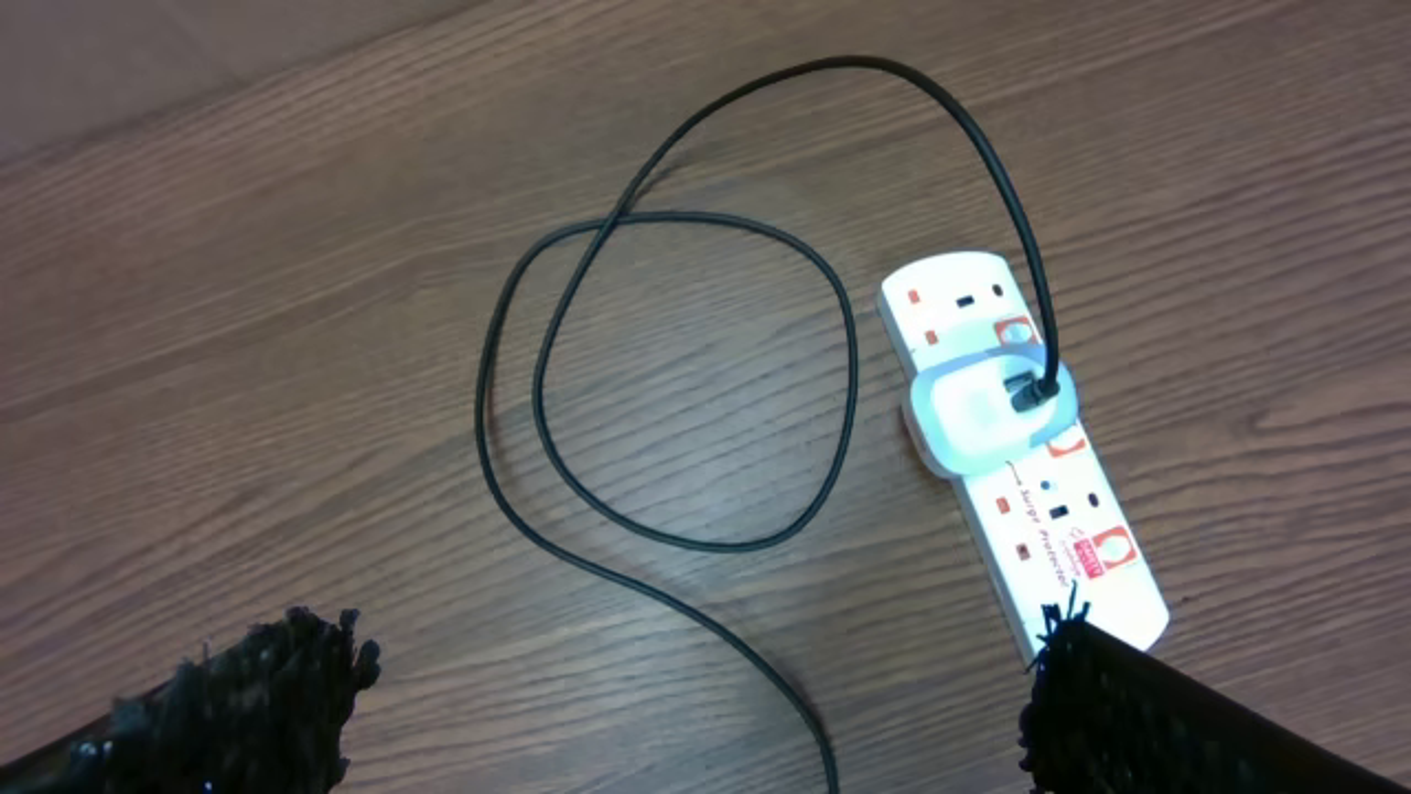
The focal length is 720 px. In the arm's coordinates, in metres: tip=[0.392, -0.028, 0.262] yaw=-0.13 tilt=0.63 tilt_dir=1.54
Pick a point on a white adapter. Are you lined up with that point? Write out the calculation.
White adapter: at (1050, 528)
Spot straight below the gripper: (740, 567)
Offset right in the image ~ 0.143 m
Offset up in the image ~ 0.020 m
Image right, in the arm's axes = (cos(yaw), sin(yaw)) = (cos(-0.13), sin(-0.13)) = (0.992, -0.130)
Image up, in the arm's axes = (-sin(yaw), cos(yaw)) = (0.130, 0.992)
Move = offset right * image right + offset up * image up = 0.143 * (0.992, -0.130) + 0.020 * (0.130, 0.992) = (0.144, 0.001) m
Goal = tip + move = (0.392, -0.028) + (0.144, 0.001) = (0.536, -0.027) m
Distance to move = sqrt(0.144**2 + 0.001**2) = 0.144 m
Lined up (within 0.02 m)? 0.144 >= 0.02, so no
